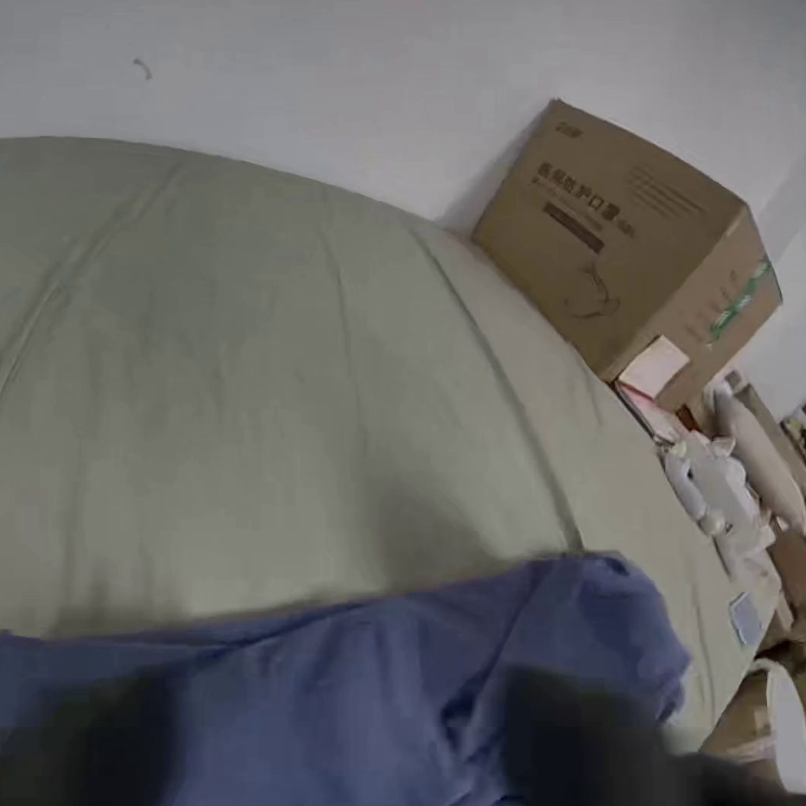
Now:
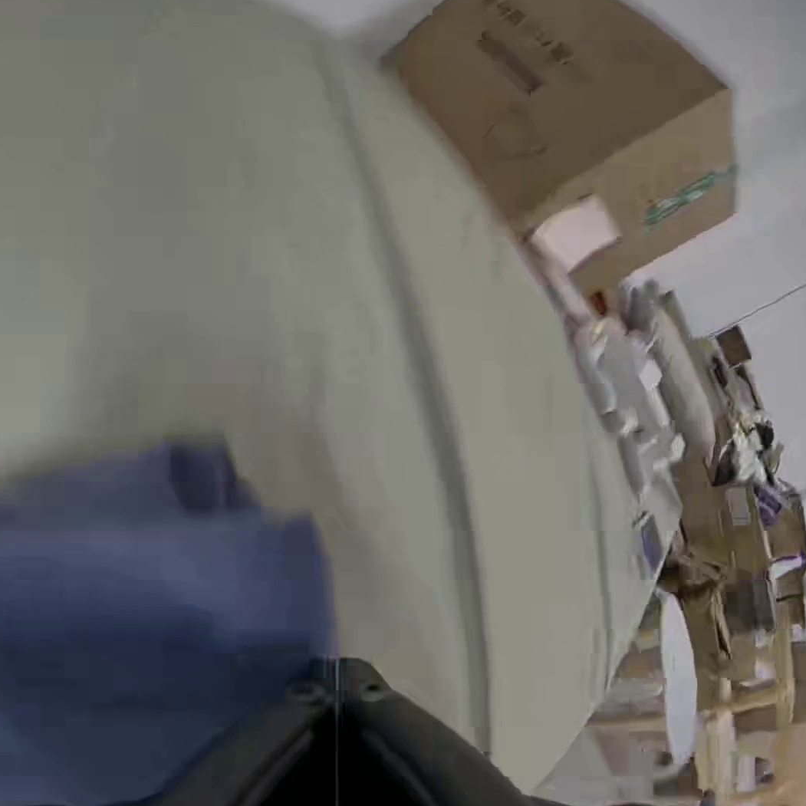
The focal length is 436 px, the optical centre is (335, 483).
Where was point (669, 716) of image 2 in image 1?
[783, 768]
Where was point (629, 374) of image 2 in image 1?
[717, 478]
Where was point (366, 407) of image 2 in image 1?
[546, 551]
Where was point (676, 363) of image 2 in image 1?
[761, 452]
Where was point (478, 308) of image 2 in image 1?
[593, 465]
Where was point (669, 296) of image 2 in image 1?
[747, 388]
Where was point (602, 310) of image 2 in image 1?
[689, 421]
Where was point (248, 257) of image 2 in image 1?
[471, 467]
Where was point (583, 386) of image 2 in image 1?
[679, 499]
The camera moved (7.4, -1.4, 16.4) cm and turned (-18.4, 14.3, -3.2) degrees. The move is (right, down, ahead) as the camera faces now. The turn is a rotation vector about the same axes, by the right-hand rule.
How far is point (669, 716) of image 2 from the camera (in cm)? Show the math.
Same point in image 1: (783, 768)
Lens distortion: too large to triangulate
Depth ≈ 48.5 cm
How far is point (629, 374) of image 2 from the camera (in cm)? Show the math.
Same point in image 1: (717, 478)
Lens distortion: too large to triangulate
Depth ≈ 62.3 cm
